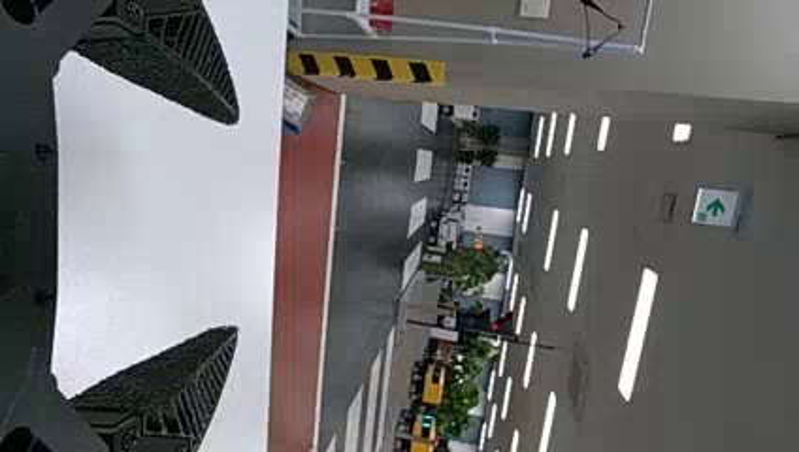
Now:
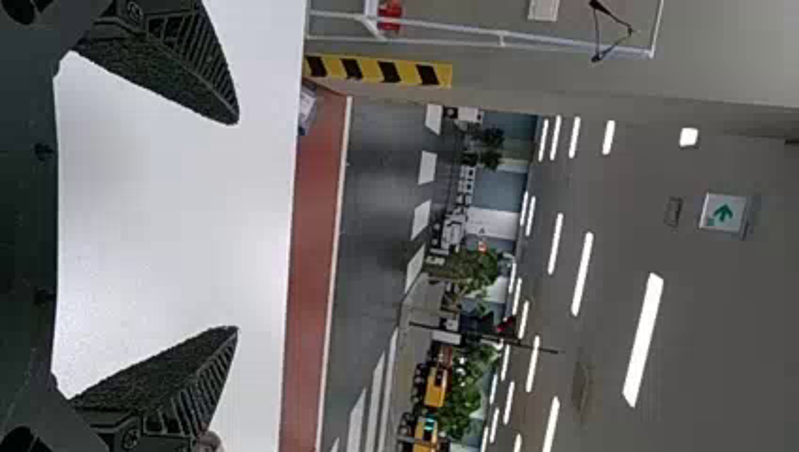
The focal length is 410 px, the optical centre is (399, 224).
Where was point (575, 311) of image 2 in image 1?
[571, 307]
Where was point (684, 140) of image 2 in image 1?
[678, 136]
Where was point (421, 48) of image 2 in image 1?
[413, 45]
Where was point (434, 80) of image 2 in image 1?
[427, 77]
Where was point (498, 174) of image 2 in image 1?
[494, 171]
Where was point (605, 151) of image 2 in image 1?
[600, 148]
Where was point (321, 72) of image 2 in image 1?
[314, 70]
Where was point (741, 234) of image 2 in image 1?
[733, 228]
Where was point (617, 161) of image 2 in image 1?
[612, 157]
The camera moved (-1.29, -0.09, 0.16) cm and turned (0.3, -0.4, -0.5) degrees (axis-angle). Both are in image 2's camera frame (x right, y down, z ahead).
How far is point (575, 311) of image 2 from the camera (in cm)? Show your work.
In image 1: (571, 307)
Lens distortion: small
Without the rotation = (571, 307) rotated by (-0.3, 0.4, 0.5) degrees = (574, 311)
Disparity in x = 574 − 575 = -1 px, too small to triangulate
Estimated depth ≈ 606.0 cm
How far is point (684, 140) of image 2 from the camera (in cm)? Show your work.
In image 1: (678, 136)
Lens distortion: small
Without the rotation = (678, 136) rotated by (-0.3, 0.4, 0.5) degrees = (683, 140)
Disparity in x = 683 − 684 = -1 px, too small to triangulate
Estimated depth ≈ 350.7 cm
